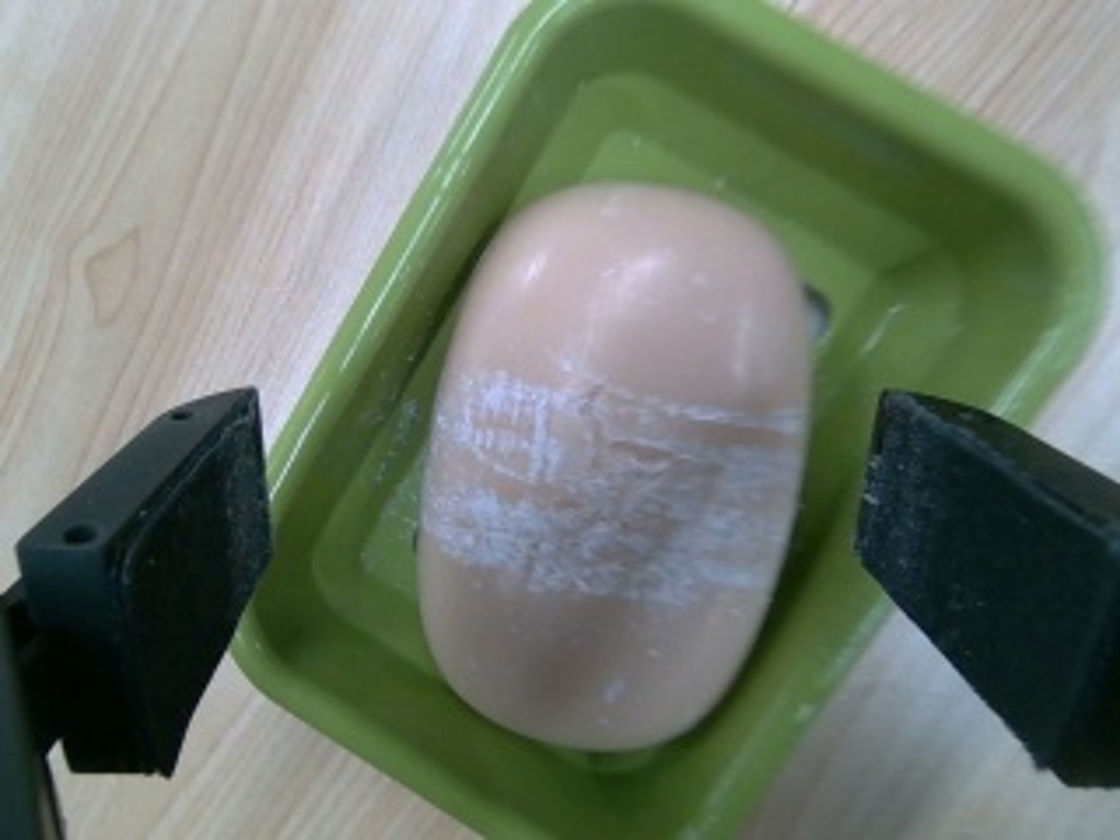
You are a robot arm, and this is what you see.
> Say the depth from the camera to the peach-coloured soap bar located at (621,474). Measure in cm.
About 10.6 centimetres from the camera.
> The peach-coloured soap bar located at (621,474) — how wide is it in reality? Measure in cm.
Looks like 5.4 centimetres.
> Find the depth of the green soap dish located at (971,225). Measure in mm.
About 110 millimetres from the camera.
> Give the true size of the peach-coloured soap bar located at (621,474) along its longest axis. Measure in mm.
Maybe 85 millimetres.
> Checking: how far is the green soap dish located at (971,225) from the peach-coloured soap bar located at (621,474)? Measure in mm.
Estimated: 64 millimetres.
